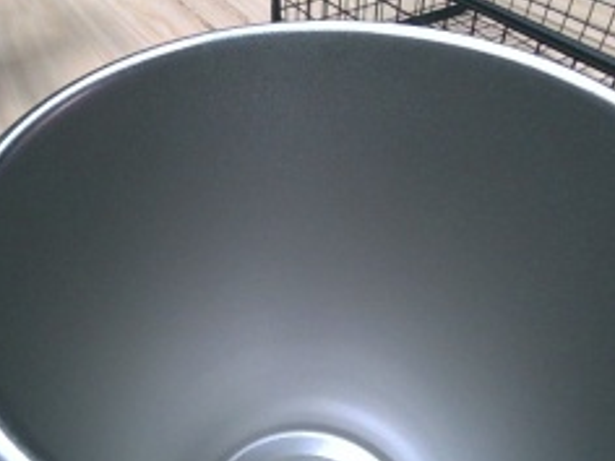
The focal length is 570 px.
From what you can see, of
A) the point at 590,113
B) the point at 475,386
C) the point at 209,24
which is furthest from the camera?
the point at 209,24

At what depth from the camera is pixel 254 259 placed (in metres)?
0.101

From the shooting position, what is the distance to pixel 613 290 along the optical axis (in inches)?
2.98

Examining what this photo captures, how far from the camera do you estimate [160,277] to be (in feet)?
0.304

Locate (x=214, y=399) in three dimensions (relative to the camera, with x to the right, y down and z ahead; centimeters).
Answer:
(-1.8, 3.2, 10.6)

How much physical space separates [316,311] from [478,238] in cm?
3.3

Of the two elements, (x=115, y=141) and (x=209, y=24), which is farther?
(x=209, y=24)

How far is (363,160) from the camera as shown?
95 mm

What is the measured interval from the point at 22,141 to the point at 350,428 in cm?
8.2

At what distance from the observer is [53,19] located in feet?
1.218

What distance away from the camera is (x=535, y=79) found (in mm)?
79

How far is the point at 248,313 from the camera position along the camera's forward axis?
105mm

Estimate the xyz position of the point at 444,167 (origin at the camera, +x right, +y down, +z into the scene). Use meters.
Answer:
(0.021, -0.010, 0.091)

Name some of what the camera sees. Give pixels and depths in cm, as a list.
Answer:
- empty cup (350, 319): 10.7 cm

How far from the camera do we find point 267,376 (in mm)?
110

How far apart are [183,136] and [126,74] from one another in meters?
0.013

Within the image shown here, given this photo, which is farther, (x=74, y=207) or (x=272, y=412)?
(x=272, y=412)

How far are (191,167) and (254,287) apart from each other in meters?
0.026
